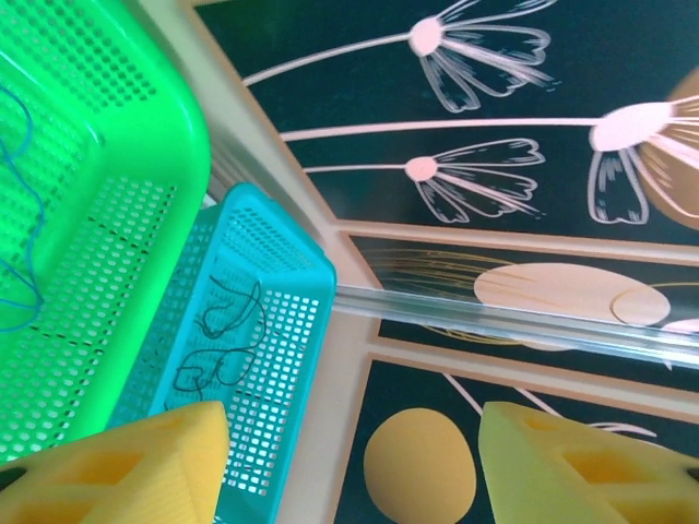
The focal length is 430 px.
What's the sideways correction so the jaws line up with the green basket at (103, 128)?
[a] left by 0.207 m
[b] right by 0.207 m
a
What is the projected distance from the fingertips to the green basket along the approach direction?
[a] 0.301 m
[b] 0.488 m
a
